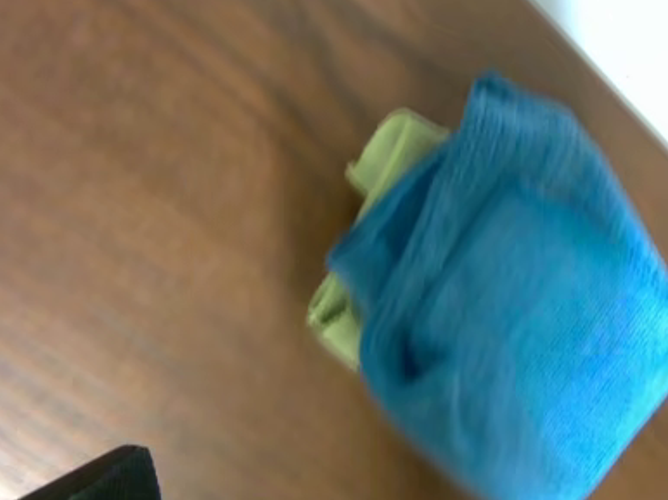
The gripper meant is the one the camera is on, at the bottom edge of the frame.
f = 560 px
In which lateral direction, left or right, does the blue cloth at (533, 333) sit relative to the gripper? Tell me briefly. I'm going with right.
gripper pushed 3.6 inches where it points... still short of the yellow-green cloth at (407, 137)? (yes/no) Yes.
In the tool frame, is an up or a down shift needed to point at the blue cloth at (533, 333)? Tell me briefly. It's down.
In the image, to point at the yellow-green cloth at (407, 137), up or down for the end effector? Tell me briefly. Go up.
